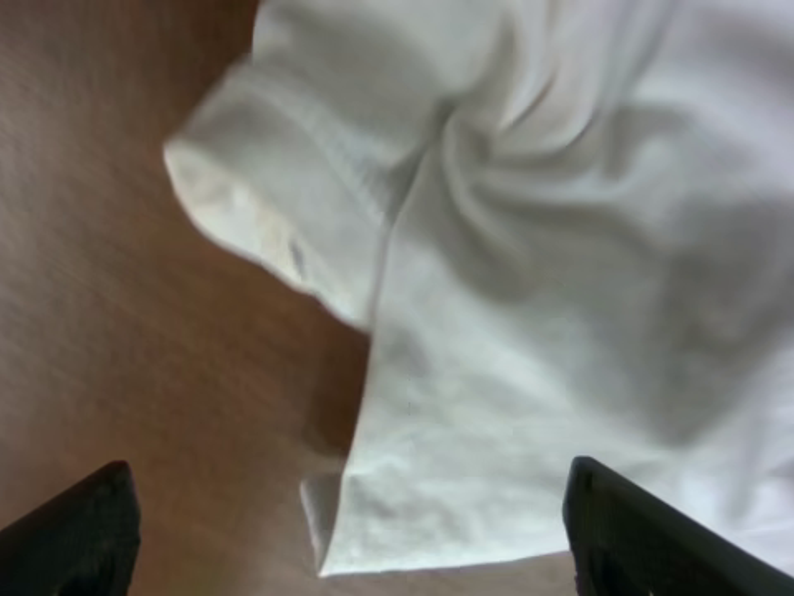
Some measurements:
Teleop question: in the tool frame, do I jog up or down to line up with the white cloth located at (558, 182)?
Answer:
up
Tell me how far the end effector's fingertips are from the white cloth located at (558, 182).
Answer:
8.6 cm
